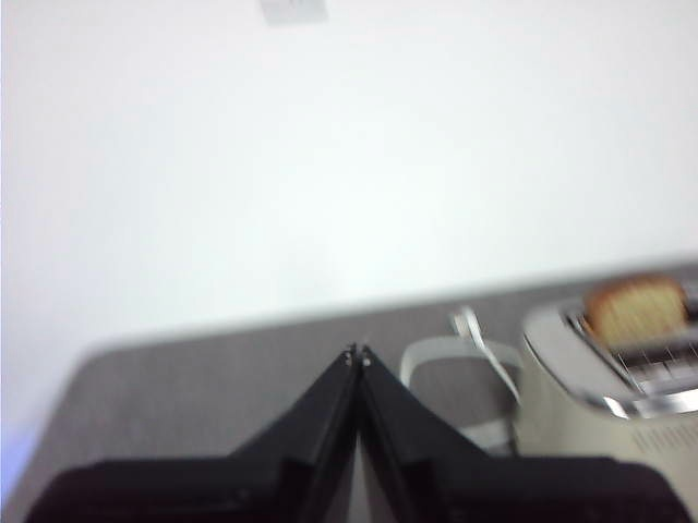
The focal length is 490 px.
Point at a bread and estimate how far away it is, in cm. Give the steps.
Location: (636, 309)
Edge pixels: (628, 279), (643, 340)
Apparent span = √((643 - 628)² + (340 - 279)²) = 63 px
Real span ≈ 6.6 cm
Distance from the camera = focal length × real span / apparent span = 490 × 6.6 / 63 = 51.3 cm
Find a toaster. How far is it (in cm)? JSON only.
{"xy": [624, 403], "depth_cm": 41.2}
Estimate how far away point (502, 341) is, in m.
0.79
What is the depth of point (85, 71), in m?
0.69
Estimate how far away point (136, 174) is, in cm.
75.1
